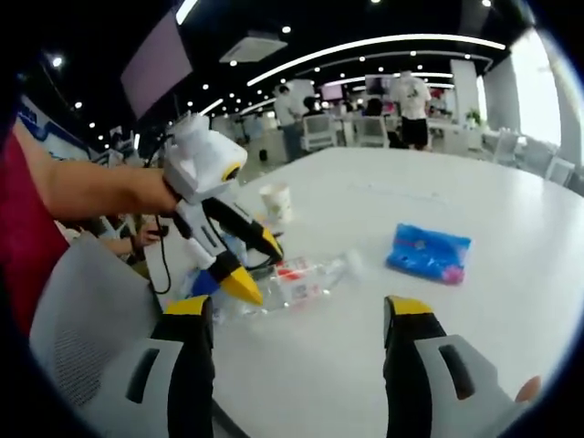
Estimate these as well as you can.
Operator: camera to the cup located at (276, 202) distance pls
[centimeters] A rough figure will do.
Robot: 42 cm
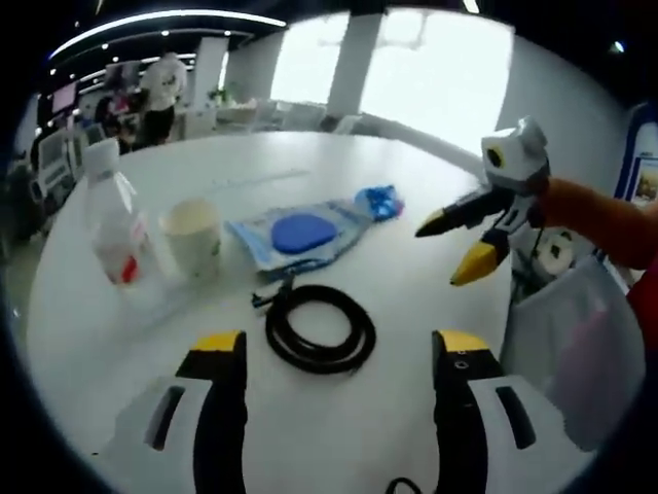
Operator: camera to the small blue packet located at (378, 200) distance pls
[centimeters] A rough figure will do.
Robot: 46 cm
